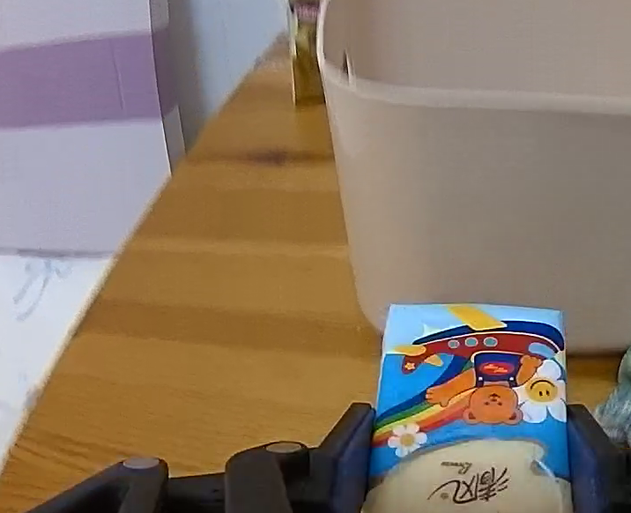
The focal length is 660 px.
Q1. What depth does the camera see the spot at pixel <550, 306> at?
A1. 22.3 centimeters.

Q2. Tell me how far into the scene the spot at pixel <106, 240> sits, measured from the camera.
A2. 76.7 centimeters.

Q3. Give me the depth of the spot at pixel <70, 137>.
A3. 70.2 centimeters.

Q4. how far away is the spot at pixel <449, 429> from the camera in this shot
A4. 13.9 centimeters.

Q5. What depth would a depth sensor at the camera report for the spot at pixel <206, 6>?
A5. 69.7 centimeters.

